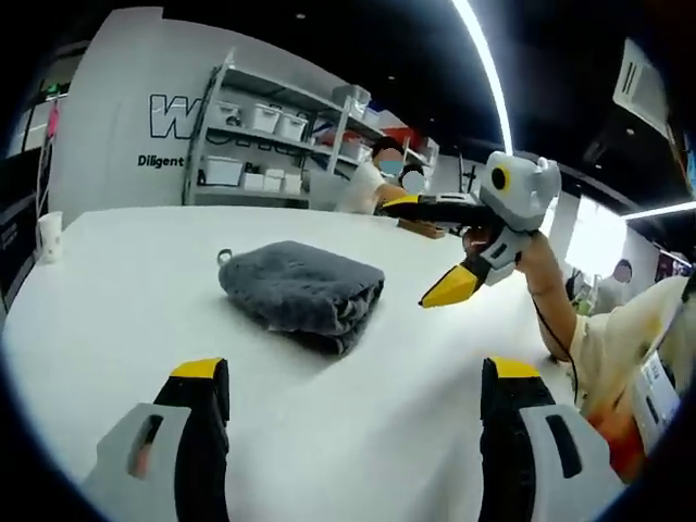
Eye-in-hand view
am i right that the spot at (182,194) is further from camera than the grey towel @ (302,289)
yes
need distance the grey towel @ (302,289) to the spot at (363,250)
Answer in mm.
450 mm
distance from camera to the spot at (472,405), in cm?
19.0 cm
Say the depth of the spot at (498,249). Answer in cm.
18.5 cm
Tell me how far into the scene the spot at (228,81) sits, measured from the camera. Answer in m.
1.491 m
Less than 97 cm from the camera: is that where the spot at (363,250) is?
yes
